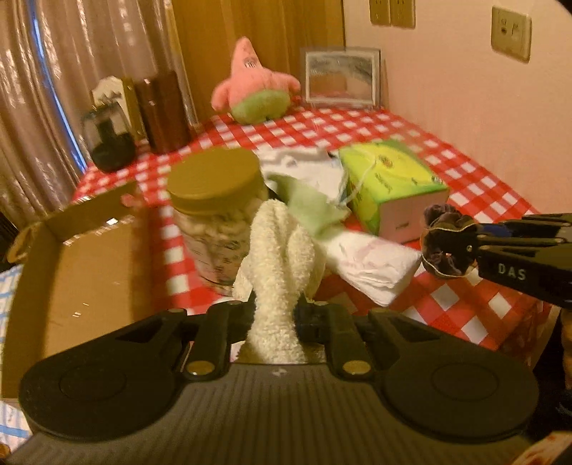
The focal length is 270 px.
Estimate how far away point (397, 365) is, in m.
0.057
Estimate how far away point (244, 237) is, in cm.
24.1
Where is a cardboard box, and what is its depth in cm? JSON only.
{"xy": [396, 184], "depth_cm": 26.3}
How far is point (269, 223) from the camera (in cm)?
15.0
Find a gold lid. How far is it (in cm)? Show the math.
Location: (217, 180)
Edge pixels: (169, 193), (259, 168)
Apparent span = sqrt((259 - 169)**2 + (193 - 168)**2) = 93 px
Real span ~ 8.2 cm
Distance = focal length * real span / apparent span = 270 * 8.2 / 93 = 23.8 cm
